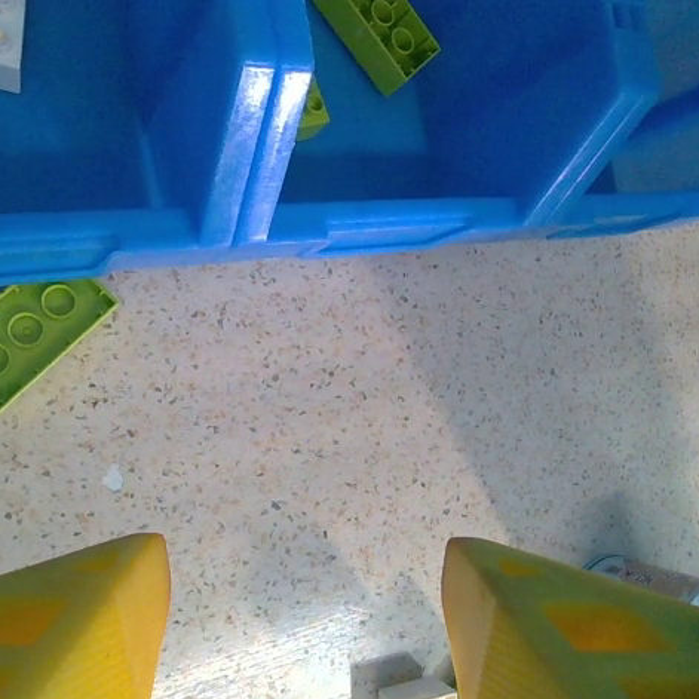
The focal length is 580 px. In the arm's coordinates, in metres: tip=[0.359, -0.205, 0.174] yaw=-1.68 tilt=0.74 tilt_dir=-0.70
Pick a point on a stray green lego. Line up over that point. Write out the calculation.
Stray green lego: at (23, 342)
Where the gripper would land: (128, 481)
Error right in the image ≈ -0.043 m
Error up in the image ≈ 0.053 m
Image right, in the arm's axes = (cos(yaw), sin(yaw)) = (cos(-1.68), sin(-1.68)) = (-0.109, -0.994)
Image up, in the arm's axes = (-sin(yaw), cos(yaw)) = (0.994, -0.109)
Move = error right × image right + error up × image up = -0.043 × (-0.109, -0.994) + 0.053 × (0.994, -0.109) = (0.057, 0.037) m
New position = tip + move = (0.359, -0.205) + (0.057, 0.037) = (0.416, -0.168) m
Length of the move = √(0.057² + 0.037²) = 0.068 m
Already lined up (within 0.02 m)? 0.068 ≥ 0.02, so no
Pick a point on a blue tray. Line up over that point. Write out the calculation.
Blue tray: at (416, 229)
Where the gripper would land: (128, 481)
Error right in the image ≈ 0.106 m
Error up in the image ≈ 0.106 m
Image right, in the arm's axes = (cos(yaw), sin(yaw)) = (cos(-1.68), sin(-1.68)) = (-0.109, -0.994)
Image up, in the arm's axes = (-sin(yaw), cos(yaw)) = (0.994, -0.109)
Move = error right × image right + error up × image up = 0.106 × (-0.109, -0.994) + 0.106 × (0.994, -0.109) = (0.094, -0.117) m
New position = tip + move = (0.359, -0.205) + (0.094, -0.117) = (0.453, -0.322) m
Length of the move = √(0.094² + (-0.117)²) = 0.150 m
Already lined up (within 0.02 m)? 0.150 ≥ 0.02, so no
